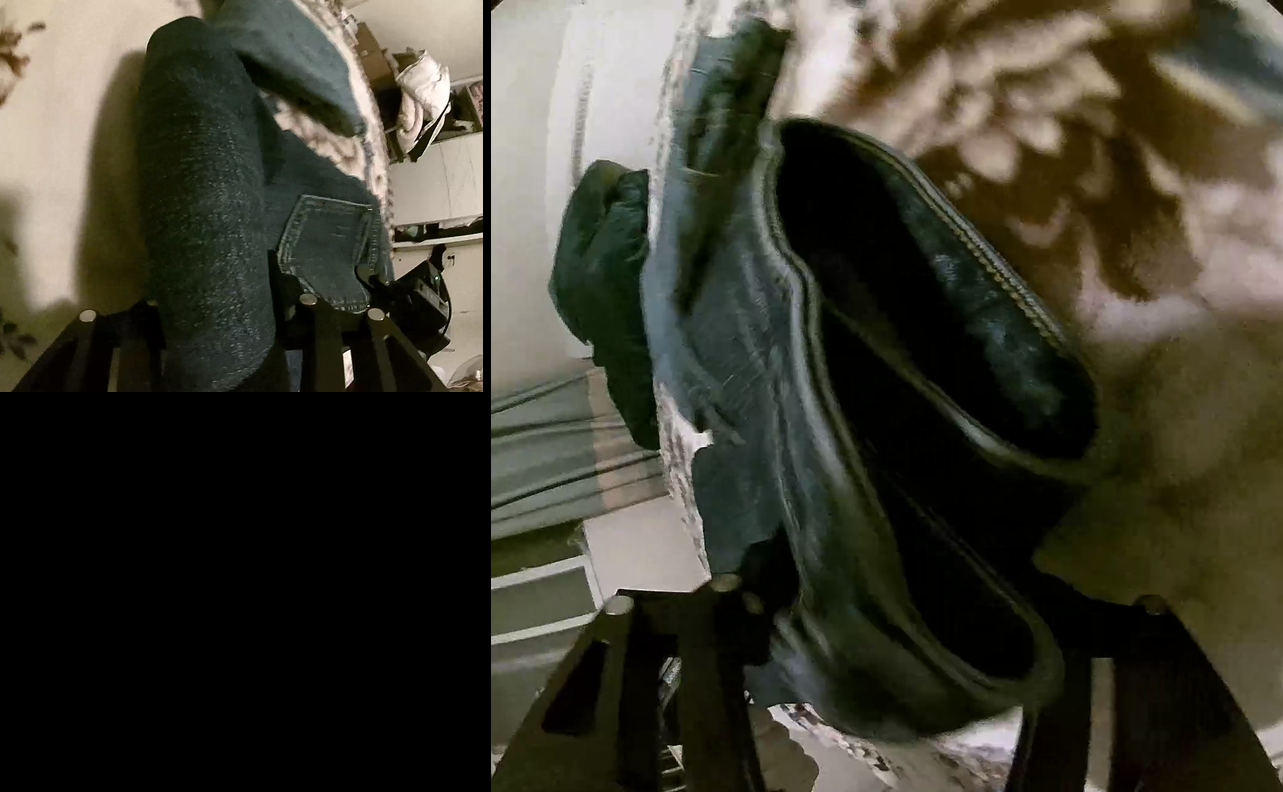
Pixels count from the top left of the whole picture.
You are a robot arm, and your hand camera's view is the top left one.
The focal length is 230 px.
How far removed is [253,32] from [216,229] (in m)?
0.146

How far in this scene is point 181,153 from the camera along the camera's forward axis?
76mm

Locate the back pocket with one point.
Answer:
(325, 245)

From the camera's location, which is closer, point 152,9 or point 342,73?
point 152,9

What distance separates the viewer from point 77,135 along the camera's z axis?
0.272ft

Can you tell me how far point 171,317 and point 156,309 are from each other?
1.3 centimetres

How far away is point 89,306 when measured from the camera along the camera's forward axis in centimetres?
7.8

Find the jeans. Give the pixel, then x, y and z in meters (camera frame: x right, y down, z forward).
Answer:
(206, 181), at (-0.012, -0.005, 0.075)

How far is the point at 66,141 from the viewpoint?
0.259 feet

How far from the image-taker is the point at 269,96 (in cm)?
19.0

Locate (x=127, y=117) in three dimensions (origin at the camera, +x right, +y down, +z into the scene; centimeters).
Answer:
(-5.8, -4.1, 10.2)

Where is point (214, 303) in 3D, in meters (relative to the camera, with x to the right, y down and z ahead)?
(-0.008, 0.032, 0.063)

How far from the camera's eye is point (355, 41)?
113.7 centimetres

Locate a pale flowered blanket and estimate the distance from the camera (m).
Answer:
[41, 151], 0.070 m

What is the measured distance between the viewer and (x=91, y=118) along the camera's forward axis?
0.088m

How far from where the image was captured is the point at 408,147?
4.376ft

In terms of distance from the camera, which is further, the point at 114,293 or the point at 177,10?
the point at 177,10

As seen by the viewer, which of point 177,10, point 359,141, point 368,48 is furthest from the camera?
point 368,48

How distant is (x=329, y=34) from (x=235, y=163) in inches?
23.54

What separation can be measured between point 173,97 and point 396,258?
304.4 cm
